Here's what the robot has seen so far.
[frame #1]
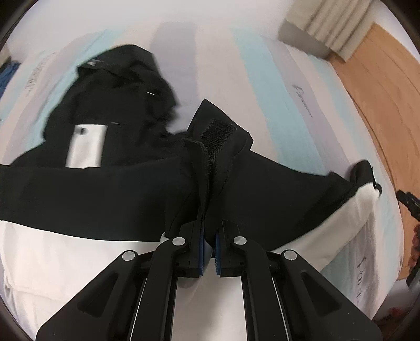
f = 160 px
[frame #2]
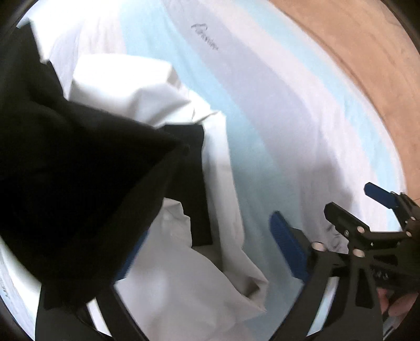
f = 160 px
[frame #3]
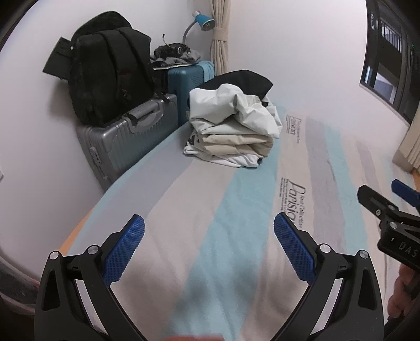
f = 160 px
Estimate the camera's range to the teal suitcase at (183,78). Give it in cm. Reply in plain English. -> The estimated depth of the teal suitcase at (183,78) from the camera is 74.5 cm.
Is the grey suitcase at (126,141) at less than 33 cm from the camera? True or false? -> false
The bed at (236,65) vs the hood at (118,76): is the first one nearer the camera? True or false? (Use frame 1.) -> false
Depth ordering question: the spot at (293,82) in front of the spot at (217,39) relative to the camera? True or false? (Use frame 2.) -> true
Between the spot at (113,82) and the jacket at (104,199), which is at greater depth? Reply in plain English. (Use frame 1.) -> Depth comparison of the spot at (113,82) and the jacket at (104,199): the farther is the spot at (113,82).
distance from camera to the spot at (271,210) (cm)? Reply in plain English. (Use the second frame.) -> Along the camera's viewing axis, the spot at (271,210) is 17.4 cm out.
